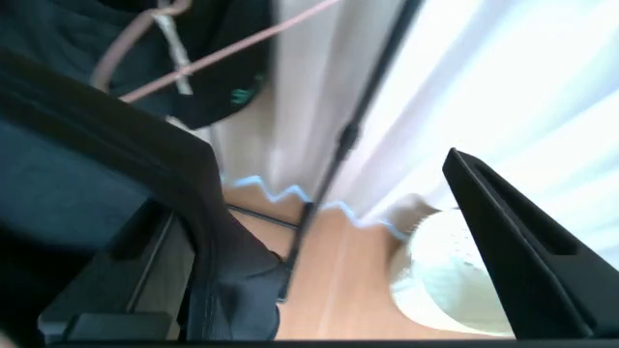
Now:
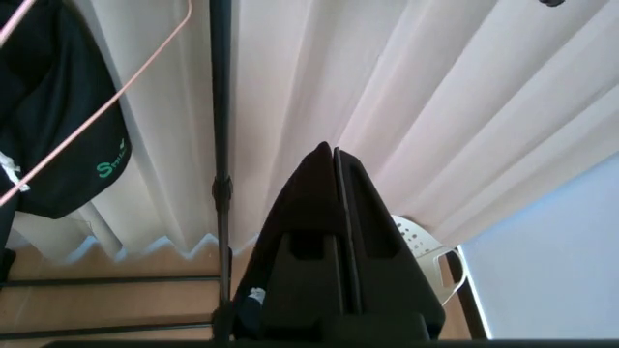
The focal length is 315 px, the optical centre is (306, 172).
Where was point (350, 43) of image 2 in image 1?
[530, 14]
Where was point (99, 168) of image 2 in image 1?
[233, 93]
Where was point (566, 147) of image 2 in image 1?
out of view
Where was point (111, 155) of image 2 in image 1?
[247, 84]
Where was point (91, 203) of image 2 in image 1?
[210, 126]
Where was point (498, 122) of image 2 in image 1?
out of view
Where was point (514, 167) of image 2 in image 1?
out of view
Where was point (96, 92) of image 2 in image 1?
[256, 19]
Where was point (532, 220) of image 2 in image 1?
out of view
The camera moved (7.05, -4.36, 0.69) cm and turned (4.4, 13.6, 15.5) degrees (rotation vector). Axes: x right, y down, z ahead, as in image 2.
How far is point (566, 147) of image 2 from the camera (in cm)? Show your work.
In image 1: out of view, so can't triangulate
Estimated depth ≈ 85.2 cm
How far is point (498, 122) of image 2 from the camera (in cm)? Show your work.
In image 1: out of view, so can't triangulate
Estimated depth ≈ 74.8 cm
